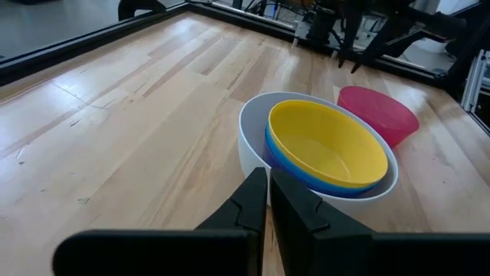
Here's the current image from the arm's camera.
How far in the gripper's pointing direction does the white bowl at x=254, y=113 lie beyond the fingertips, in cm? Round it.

16 cm.

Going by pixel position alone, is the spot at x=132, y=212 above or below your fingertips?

Below.

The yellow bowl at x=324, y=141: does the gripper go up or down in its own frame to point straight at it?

Down.

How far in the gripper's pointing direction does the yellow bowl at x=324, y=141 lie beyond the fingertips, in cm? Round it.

18 cm.

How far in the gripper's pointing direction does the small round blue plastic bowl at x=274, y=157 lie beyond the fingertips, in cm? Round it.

10 cm.

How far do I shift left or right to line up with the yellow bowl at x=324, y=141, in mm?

Right: 82 mm.

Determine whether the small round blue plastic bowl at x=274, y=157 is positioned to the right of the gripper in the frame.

Yes.

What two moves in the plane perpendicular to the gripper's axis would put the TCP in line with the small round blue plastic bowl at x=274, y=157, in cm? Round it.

Right: 1 cm, down: 3 cm.

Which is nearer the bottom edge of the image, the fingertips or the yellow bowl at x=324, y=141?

The fingertips.

